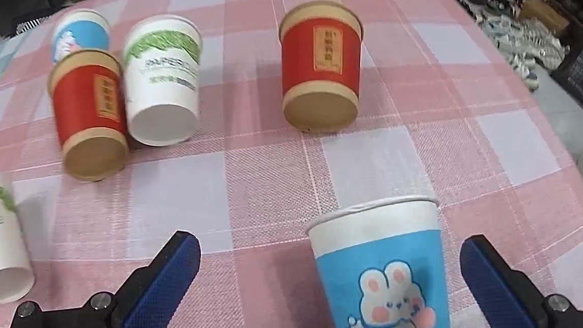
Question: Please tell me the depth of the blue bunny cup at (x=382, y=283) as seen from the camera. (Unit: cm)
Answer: 12.2

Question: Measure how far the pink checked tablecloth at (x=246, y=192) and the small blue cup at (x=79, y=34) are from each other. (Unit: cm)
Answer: 22.1

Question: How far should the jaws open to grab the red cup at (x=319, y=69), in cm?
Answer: 5.7

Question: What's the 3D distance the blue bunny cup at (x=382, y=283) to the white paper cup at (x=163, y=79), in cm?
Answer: 18.2

